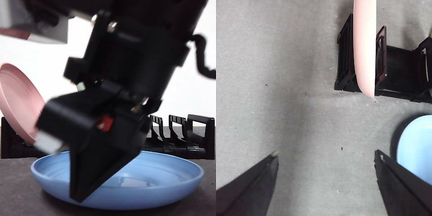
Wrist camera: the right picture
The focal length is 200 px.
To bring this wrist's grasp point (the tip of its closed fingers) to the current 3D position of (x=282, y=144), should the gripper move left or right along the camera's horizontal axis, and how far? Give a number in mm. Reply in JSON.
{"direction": "left", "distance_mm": 73}

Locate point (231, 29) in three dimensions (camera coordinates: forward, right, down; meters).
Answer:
(0.382, -0.171, -0.145)

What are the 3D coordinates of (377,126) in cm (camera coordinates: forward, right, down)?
(40.3, 10.6, 3.7)

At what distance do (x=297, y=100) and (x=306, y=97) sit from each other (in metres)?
0.018

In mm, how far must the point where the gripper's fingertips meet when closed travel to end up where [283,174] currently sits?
240

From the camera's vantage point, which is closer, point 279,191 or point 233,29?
point 279,191

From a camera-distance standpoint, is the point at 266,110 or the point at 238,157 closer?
the point at 238,157

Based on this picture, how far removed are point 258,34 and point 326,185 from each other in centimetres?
30.3

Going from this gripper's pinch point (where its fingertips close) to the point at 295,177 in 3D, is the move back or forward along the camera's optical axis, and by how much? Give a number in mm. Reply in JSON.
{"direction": "forward", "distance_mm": 218}

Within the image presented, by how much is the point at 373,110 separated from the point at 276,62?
210 mm

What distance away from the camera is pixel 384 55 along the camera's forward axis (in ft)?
1.173

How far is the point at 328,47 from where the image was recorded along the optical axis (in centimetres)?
42.3

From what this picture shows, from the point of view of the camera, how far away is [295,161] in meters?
0.348

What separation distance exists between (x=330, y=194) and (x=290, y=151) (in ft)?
0.324

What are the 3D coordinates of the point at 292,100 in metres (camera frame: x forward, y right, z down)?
(0.375, -0.058, -0.014)

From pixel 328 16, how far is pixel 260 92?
0.738 feet

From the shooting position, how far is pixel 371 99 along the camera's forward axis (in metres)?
0.416

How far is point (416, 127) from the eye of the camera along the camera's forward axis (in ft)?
1.336

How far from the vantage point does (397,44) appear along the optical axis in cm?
47.1

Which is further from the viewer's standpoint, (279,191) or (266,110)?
(266,110)

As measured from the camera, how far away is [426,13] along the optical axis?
520 millimetres

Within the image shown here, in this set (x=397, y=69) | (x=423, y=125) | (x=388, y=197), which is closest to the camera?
(x=388, y=197)

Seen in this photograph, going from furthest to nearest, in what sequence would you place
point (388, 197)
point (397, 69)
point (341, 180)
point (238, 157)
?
point (397, 69) > point (341, 180) > point (238, 157) > point (388, 197)

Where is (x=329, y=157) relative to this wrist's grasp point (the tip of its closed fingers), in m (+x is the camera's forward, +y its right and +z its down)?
(0.241, 0.007, 0.058)

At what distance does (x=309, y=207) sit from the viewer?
0.335 meters

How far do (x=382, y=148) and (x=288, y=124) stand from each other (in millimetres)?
185

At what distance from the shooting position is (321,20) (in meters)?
0.437
